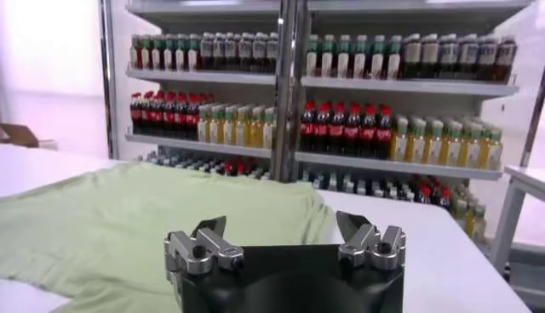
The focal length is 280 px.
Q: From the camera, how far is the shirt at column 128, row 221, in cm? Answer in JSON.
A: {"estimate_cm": 46.2}
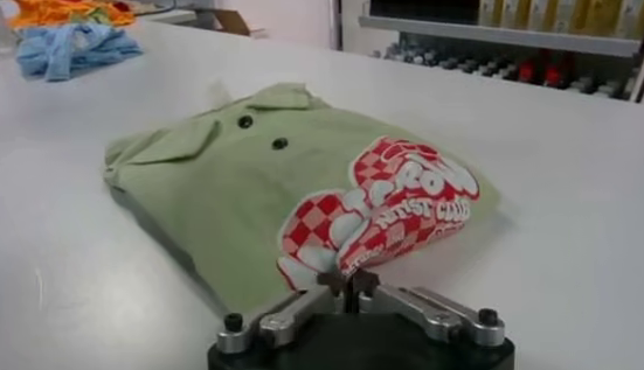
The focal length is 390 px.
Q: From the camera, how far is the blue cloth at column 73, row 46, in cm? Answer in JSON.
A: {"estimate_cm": 70.5}
